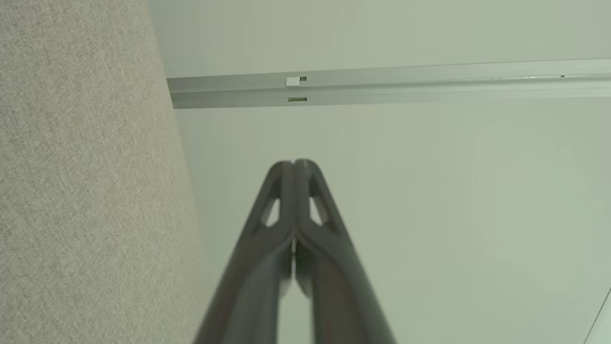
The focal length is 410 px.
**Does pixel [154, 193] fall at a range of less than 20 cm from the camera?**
no

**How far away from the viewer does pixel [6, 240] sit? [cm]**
It's 18.3 cm away.

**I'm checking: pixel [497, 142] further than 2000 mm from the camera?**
no

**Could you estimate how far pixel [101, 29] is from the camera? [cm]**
About 26.8 cm from the camera.

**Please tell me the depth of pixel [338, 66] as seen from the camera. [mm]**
It's 708 mm away.

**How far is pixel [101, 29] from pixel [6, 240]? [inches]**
It's about 6.1 in.

